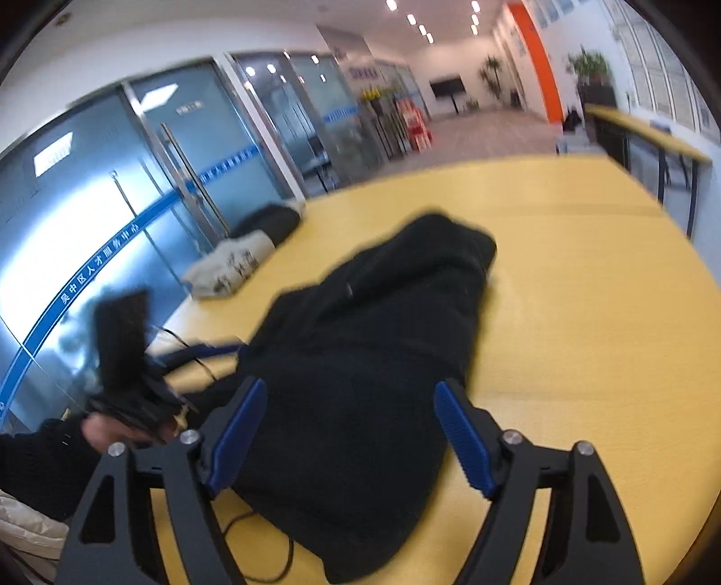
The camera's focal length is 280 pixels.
- Along the viewing direction, how far away is the surface at (317, 148)? Reply in plain English.
- It's 119.2 inches away.
- Roughly how far is the surface at (408, 527) from the surface at (326, 172) in the actual scene? Reply in plain English.
- About 142.5 inches, straight-line.
- which one closer to camera, the surface at (342, 177) or the surface at (564, 312)? Reply in plain English.
- The surface at (564, 312) is nearer.
- How far does the camera sit from the surface at (454, 303)? Reply in plain English.
- It's 10.1 inches away.
